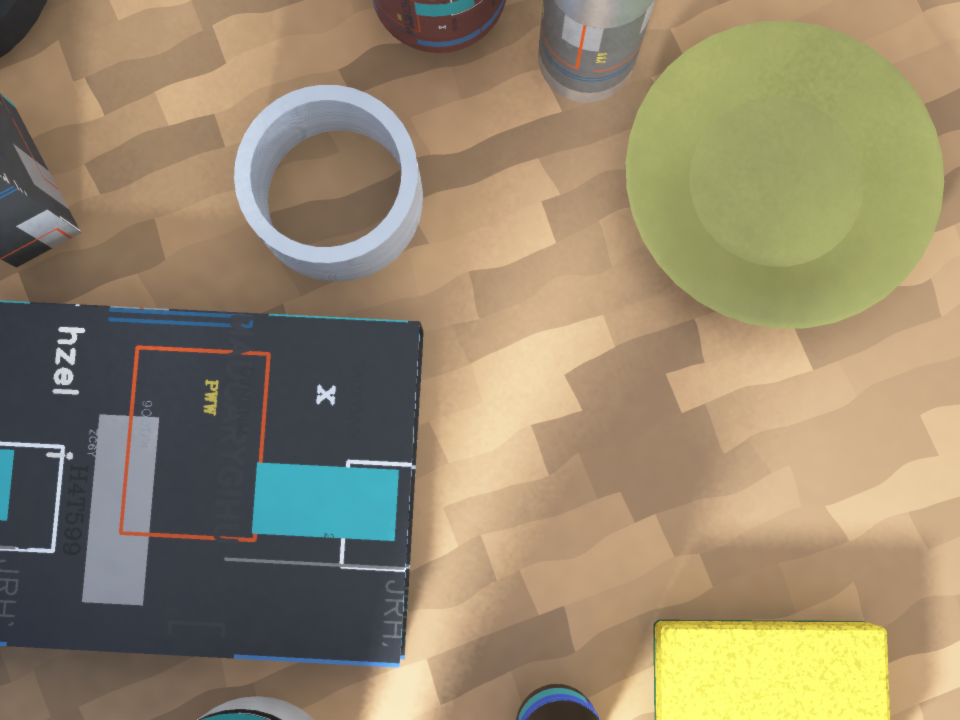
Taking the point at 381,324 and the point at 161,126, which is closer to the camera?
the point at 381,324

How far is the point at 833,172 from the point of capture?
63.3cm

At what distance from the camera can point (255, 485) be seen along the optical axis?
0.59 m

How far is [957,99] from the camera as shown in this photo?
642 millimetres

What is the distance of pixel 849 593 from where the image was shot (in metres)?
0.61

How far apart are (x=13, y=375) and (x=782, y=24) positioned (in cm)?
43.8

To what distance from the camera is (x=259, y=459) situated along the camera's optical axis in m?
0.59

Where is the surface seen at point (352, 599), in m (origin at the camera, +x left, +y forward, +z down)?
(0.062, 0.578, 0.117)

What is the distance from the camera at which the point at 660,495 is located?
61.6 cm

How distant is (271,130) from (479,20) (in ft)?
0.41

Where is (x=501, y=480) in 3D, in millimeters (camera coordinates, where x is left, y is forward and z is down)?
(-11, 618, 63)

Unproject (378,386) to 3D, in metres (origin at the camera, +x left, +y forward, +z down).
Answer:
(0.051, 0.591, 0.013)

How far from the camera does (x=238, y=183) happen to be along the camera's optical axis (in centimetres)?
59.1

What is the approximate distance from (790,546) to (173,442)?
320 mm

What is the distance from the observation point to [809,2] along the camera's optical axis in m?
0.65

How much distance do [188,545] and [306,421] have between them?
8.4 cm

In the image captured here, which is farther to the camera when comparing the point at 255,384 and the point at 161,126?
the point at 161,126

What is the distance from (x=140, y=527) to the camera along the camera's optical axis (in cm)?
58.3

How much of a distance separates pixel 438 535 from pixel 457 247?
0.15 metres

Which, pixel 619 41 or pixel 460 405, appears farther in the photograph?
pixel 460 405

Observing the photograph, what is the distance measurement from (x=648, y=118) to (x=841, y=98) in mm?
107
